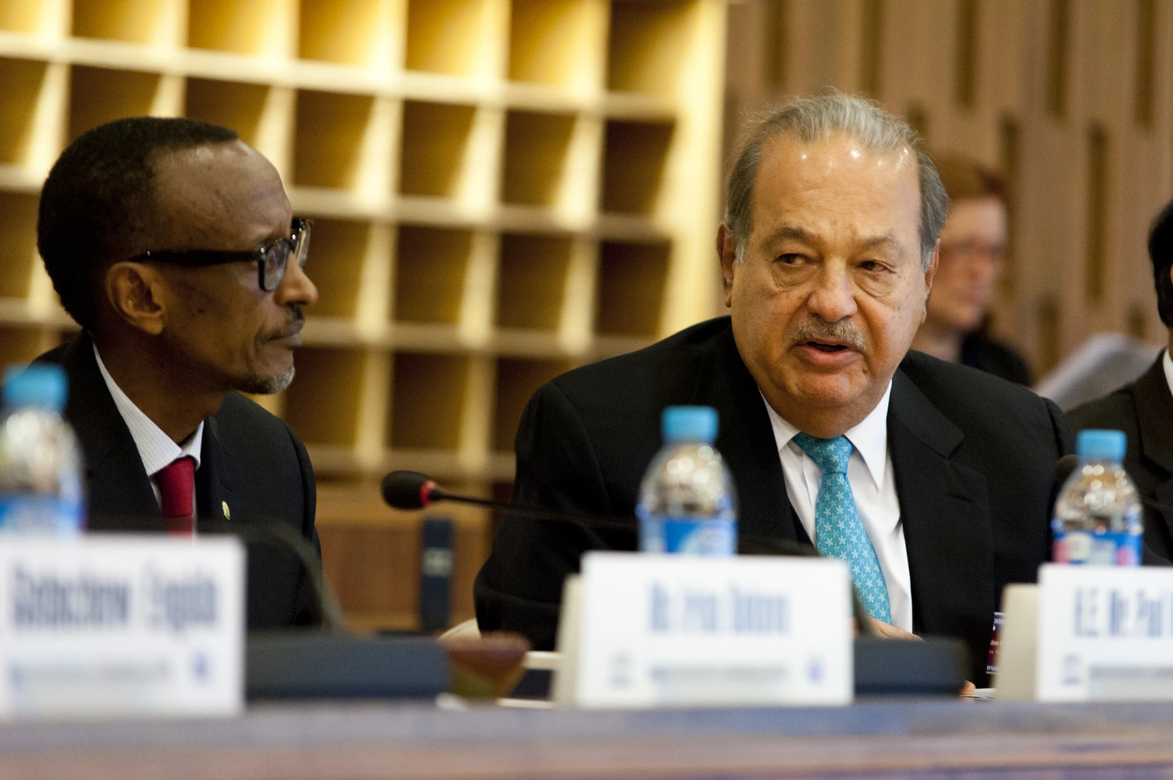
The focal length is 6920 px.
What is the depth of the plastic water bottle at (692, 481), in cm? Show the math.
Opposite edges: (686, 406), (686, 554)
Real size across the line of sight ≈ 9.1 cm
Size in the image = 554 - 406 = 148 px
Distance = focal length * real size / size in the image = 6920 * 9.1 / 148 = 425.5 cm
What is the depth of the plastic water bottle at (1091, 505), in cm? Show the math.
Opposite edges: (1097, 429), (1097, 564)
Real size across the line of sight ≈ 8.6 cm
Size in the image = 564 - 429 = 135 px
Distance = focal length * real size / size in the image = 6920 * 8.6 / 135 = 440.8 cm
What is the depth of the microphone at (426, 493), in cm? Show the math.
Opposite edges: (384, 477), (860, 603)
Real size across the line of sight ≈ 31.3 cm
Size in the image = sqrt((860 - 384)^2 + (603 - 477)^2) = 492 px
Distance = focal length * real size / size in the image = 6920 * 31.3 / 492 = 440.2 cm
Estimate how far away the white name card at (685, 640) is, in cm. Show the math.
Opposite edges: (558, 635), (852, 633)
Real size across the line of sight ≈ 17.2 cm
Size in the image = sqrt((852 - 558)^2 + (635 - 633)^2) = 294 px
Distance = focal length * real size / size in the image = 6920 * 17.2 / 294 = 404.8 cm
